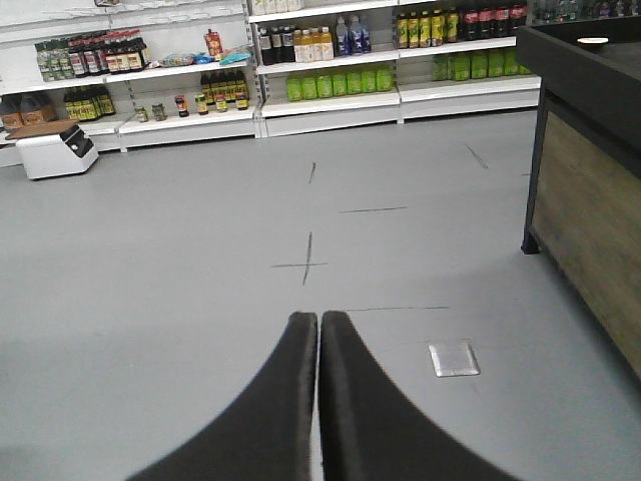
Q: narrower than 0.063 meters, the metal floor plate at 453,357?
[A] No
[B] Yes
A: A
Q: Depth to the metal floor plate at 453,357, please.
[A] 1.39 meters
[B] 0.72 meters
[C] 0.38 meters
[D] 2.67 meters
A: A
